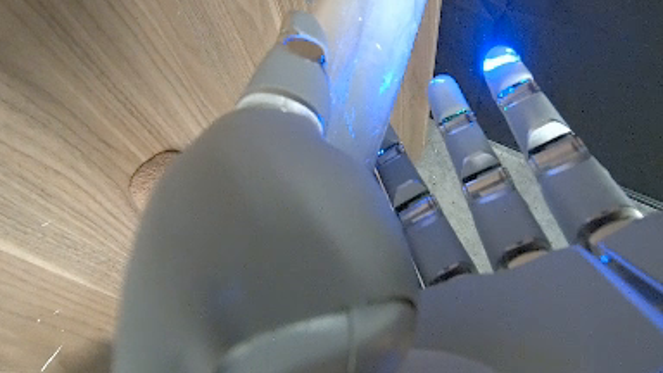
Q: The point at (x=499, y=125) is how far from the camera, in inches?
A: about 37.2 inches
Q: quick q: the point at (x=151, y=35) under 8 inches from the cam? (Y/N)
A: N
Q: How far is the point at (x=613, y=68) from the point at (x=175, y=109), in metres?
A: about 0.737 metres
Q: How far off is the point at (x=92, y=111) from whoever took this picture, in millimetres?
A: about 292 millimetres
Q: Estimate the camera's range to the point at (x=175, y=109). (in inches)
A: about 13.6 inches
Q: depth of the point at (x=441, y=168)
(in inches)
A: about 40.2 inches
